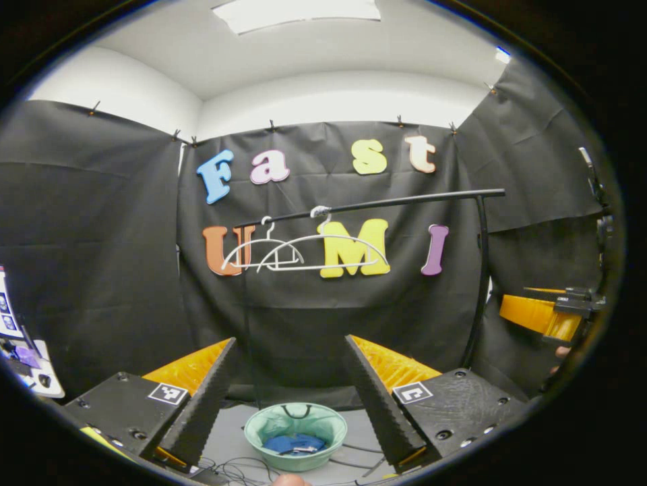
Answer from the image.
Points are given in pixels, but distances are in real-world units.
Straight-line distance, the spot at pixel 401,168 to the spot at pixel 224,217: 37 inches.
The spot at pixel 387,284 sits 38 inches from the camera.
Of the two, the spot at pixel 428,113 and the spot at pixel 401,168, the one nearest the camera is the spot at pixel 401,168.
Between the spot at pixel 174,388 and the spot at pixel 387,284, the distance is 38 inches.
The scene depth at the spot at pixel 224,217 is 40 inches.
The distance between the camera and the spot at pixel 466,271 comes out to 37 inches.
As the crow flies, the spot at pixel 428,113 to the spot at pixel 466,271 is 52 inches.
